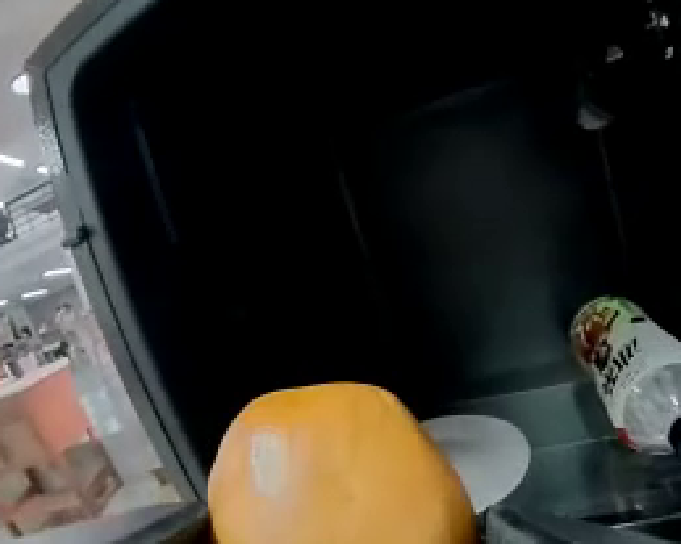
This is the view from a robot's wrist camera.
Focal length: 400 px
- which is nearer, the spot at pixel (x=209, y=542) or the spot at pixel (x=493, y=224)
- the spot at pixel (x=209, y=542)
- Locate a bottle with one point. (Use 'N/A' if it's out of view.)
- (x=645, y=371)
